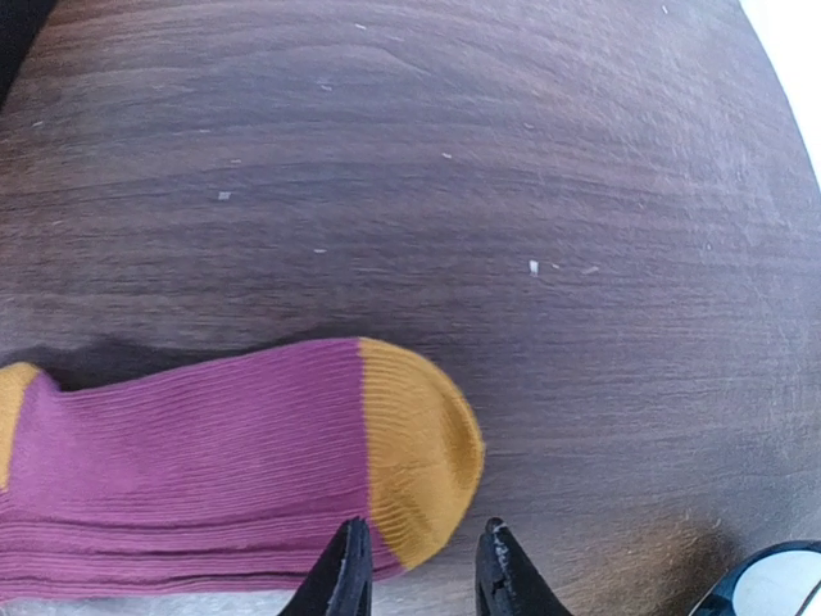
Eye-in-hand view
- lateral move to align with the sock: 6 cm to the left.
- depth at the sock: 11 cm.
